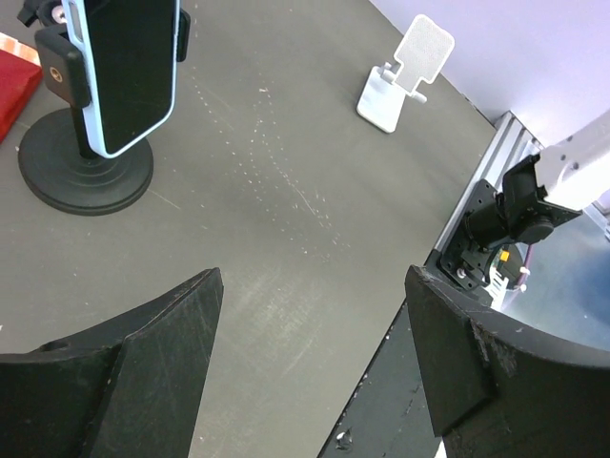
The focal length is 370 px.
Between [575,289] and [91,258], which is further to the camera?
[575,289]

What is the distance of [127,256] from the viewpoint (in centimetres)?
34.7

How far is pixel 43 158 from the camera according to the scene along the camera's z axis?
32.9cm

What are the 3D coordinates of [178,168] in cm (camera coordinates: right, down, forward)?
(-14.0, -6.5, 39.8)

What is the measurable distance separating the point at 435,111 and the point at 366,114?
15.8 cm

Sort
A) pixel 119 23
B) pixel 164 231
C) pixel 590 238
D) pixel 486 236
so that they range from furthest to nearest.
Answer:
pixel 590 238
pixel 486 236
pixel 164 231
pixel 119 23

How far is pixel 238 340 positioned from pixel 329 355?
3.93 inches

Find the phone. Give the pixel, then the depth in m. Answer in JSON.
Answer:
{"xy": [129, 72], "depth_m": 0.232}

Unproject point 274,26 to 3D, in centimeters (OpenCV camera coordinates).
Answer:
(-5.0, -29.2, 53.2)

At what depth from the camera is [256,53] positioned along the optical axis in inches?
19.68

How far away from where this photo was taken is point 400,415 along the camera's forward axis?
0.40m

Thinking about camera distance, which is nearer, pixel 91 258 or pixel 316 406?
pixel 91 258

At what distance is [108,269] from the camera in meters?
0.34

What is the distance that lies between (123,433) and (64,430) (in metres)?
0.02

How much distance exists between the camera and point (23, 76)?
1.126 feet

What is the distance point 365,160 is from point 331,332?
0.789ft

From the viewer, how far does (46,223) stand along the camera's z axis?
1.074 ft

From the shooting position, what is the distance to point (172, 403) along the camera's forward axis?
0.323 ft
